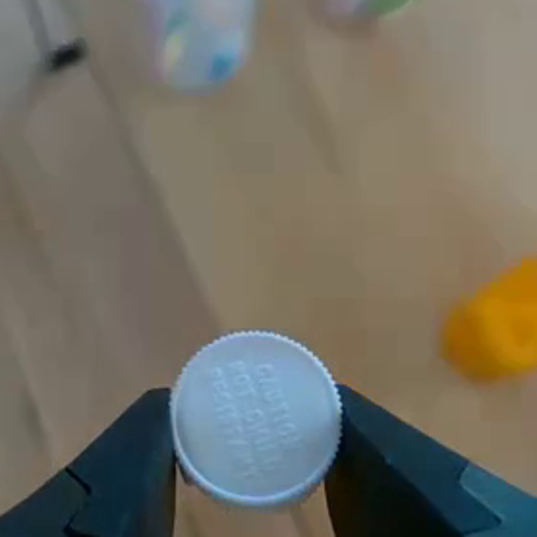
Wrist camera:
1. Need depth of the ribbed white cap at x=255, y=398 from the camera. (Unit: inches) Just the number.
3.7
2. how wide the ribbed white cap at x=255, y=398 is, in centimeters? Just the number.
2.5
